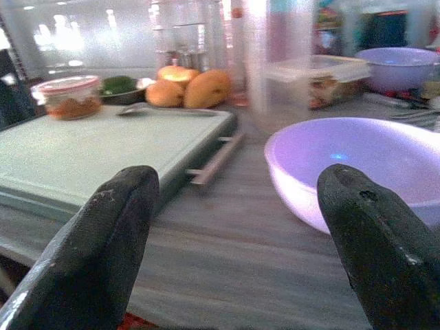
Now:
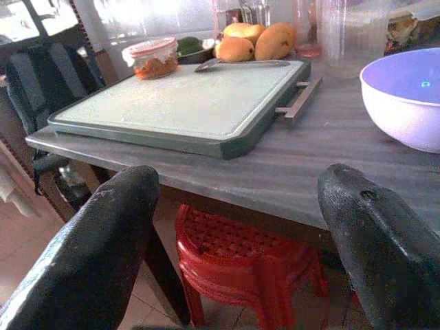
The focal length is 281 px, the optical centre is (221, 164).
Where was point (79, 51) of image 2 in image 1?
[5, 77]
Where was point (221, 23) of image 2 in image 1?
[161, 63]
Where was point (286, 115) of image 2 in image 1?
[195, 181]
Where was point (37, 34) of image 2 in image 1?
out of view
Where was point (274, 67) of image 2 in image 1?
[200, 117]
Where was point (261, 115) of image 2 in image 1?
[167, 180]
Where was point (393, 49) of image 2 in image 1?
[319, 106]
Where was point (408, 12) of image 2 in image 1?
[328, 74]
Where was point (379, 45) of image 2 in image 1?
[304, 102]
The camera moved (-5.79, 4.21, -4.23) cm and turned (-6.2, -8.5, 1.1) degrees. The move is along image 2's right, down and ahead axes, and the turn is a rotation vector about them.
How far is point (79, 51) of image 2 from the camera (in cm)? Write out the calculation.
Same point in image 1: (5, 77)
Lens distortion: small
Without the rotation = (5, 77) rotated by (6.2, 8.5, -1.1) degrees = (57, 56)
Disparity in x = 57 − 79 = -22 px
Pixels from centre = 57 − 221 = -164 px
Depth = (focal length × move right − pixels from centre × move ahead) ÷ disparity = (281 × (-5.79) − (-164) × (-4.23)) ÷ (-22) = (-1626.99 − 693.72) ÷ (-22) = -2320.71 ÷ (-22) = 105.5 cm
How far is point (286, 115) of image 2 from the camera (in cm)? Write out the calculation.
Same point in image 1: (195, 181)
Lens distortion: small
Without the rotation = (195, 181) rotated by (6.2, 8.5, -1.1) degrees = (237, 151)
Disparity in x = 237 − 286 = -49 px
Pixels from centre = 237 − 221 = 16 px
Depth = (focal length × move right − pixels from centre × move ahead) ÷ disparity = (281 × (-5.79) − 16 × (-4.23)) ÷ (-49) = (-1626.99 − (-67.68)) ÷ (-49) = -1559.31 ÷ (-49) = 31.8 cm
